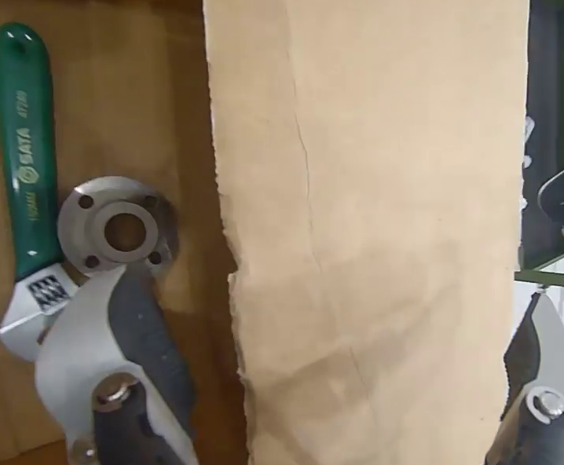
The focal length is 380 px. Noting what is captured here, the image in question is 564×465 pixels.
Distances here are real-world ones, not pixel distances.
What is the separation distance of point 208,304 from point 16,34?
159 millimetres

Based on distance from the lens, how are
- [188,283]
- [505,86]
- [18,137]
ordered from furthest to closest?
1. [188,283]
2. [18,137]
3. [505,86]

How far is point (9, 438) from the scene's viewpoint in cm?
18.9

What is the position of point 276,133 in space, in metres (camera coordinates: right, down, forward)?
(-0.002, -0.031, 0.123)

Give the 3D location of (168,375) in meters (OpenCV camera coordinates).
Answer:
(-0.030, 0.037, 0.099)

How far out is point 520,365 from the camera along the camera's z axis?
90 mm

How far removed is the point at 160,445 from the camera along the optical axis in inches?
2.90

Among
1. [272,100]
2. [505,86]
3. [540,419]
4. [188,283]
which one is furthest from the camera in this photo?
[188,283]

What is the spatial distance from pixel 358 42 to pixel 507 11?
70 mm

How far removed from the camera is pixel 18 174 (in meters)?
0.188

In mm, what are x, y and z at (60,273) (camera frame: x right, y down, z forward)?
(-107, 20, 195)

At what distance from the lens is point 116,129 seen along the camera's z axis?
0.702 ft

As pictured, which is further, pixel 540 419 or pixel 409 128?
pixel 409 128

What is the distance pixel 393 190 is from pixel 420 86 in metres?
0.039

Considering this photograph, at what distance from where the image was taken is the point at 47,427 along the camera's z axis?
0.197 m

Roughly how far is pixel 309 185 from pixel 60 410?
91 millimetres

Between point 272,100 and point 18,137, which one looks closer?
point 272,100

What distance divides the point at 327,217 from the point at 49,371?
0.288 ft

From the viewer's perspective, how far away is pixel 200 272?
23.7cm

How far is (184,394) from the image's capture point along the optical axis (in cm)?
10.1

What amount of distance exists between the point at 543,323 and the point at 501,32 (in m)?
0.118

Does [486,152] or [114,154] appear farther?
[114,154]

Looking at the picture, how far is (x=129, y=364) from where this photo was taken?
8.8cm
